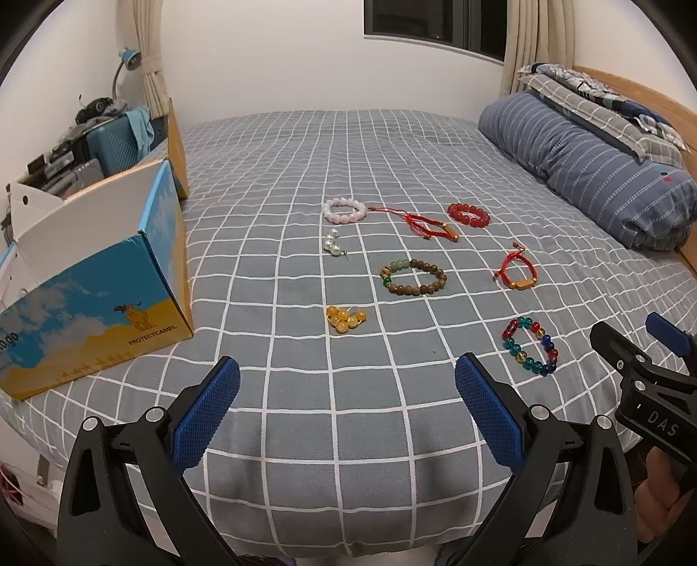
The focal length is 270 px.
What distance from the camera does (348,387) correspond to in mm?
186

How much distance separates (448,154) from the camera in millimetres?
733

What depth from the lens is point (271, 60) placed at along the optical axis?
2.757 ft

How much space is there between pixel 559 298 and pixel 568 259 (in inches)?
4.69

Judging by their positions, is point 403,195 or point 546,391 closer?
point 546,391

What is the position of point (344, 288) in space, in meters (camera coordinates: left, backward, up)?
(0.002, -0.266, -0.003)

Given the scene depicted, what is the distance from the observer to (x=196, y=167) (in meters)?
0.653

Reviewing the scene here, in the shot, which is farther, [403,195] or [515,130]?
[515,130]

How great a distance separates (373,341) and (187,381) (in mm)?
158

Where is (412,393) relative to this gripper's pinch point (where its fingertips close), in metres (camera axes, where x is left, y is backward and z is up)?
(-0.048, -0.048, -0.043)

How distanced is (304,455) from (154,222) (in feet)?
0.696

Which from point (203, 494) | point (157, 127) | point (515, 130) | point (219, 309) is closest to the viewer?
point (203, 494)

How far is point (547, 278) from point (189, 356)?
41.5 cm

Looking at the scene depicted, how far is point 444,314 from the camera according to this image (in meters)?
0.239

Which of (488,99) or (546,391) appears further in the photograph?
(488,99)

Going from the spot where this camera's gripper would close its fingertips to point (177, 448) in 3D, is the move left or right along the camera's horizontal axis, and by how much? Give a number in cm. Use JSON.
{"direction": "left", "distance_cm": 4.8}

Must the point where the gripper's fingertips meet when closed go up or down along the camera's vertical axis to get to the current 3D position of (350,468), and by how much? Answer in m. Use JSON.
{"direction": "down", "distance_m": 0.082}

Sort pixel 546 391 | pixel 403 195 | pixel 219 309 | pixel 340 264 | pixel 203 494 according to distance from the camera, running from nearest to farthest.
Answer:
1. pixel 203 494
2. pixel 546 391
3. pixel 219 309
4. pixel 340 264
5. pixel 403 195

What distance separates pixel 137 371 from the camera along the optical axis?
0.178 metres

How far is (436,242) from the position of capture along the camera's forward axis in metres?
0.324

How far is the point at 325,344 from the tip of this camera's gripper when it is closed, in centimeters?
9.1

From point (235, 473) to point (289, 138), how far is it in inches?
36.71

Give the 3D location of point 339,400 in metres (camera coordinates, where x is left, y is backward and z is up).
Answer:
(0.005, -0.177, -0.081)

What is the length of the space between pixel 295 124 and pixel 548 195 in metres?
0.910

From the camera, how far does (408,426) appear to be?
0.160 meters

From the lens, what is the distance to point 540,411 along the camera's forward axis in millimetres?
61

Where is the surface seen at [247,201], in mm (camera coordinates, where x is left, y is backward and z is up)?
(171, -425, 146)
